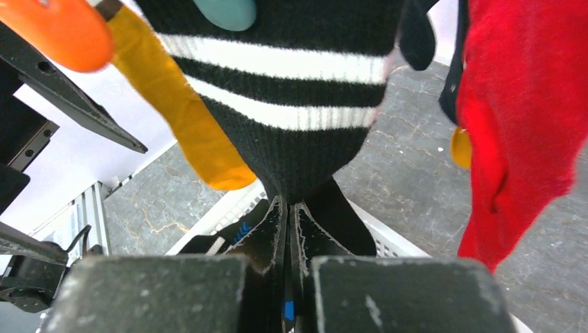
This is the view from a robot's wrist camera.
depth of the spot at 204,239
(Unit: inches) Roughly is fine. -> 15 in
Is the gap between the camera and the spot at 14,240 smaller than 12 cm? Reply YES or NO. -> NO
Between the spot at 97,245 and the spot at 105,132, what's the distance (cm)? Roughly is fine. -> 49 cm
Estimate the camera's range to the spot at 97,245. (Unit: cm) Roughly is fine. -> 60 cm
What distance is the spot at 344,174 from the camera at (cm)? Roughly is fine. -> 48 cm
